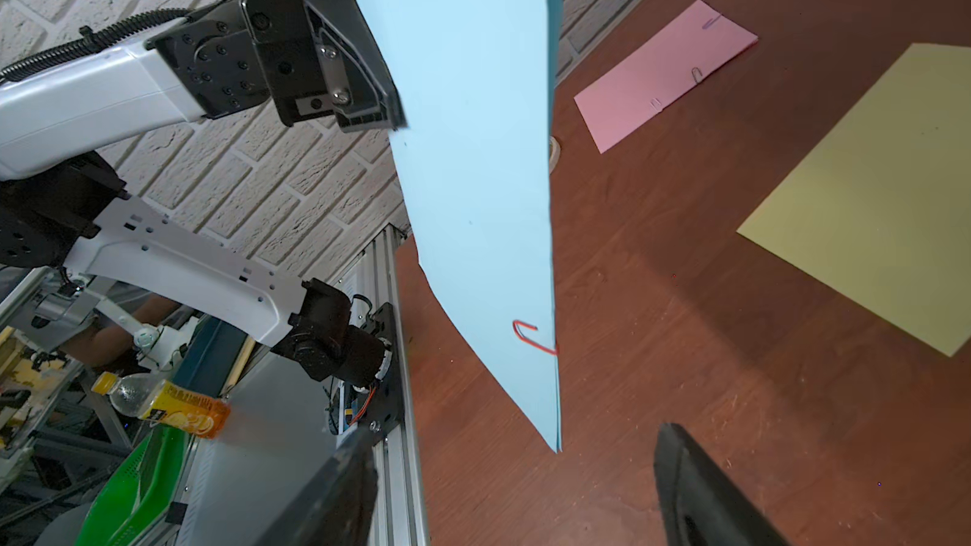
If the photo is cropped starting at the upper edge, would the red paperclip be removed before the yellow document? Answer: No
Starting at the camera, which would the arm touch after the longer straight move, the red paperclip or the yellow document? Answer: The yellow document
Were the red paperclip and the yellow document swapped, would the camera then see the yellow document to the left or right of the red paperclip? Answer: Left
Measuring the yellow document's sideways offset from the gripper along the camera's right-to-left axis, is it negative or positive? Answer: Negative
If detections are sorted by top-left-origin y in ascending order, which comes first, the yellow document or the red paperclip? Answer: The yellow document
